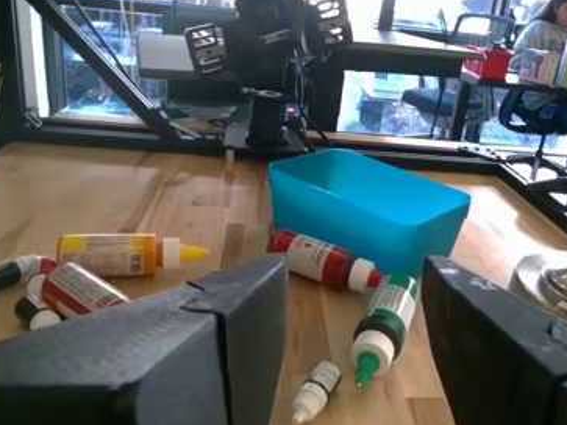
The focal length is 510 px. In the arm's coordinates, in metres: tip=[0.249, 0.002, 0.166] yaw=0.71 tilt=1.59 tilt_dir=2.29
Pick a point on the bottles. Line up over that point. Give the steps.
Bottles: pixel (119, 253)
Going straight down, the gripper lands: below the picture
Gap right in the picture: about -0.162 m
Gap up in the picture: about 0.280 m
Picture right, in the arm's axes = (cos(yaw), sin(yaw)) = (cos(0.71), sin(0.71)) = (0.758, 0.652)
Picture up, in the arm's axes = (-sin(yaw), cos(yaw)) = (-0.652, 0.758)
Move = gap right * picture right + gap up * picture up = -0.162 * (0.758, 0.652) + 0.280 * (-0.652, 0.758) = (-0.305, 0.107) m
Target = tip + move = (0.249, 0.002) + (-0.305, 0.107) = (-0.056, 0.109) m
Length of the move = sqrt((-0.305)^2 + 0.107^2) = 0.323 m
Lined up before moving (within 0.02 m)? 0.323 >= 0.02, so no
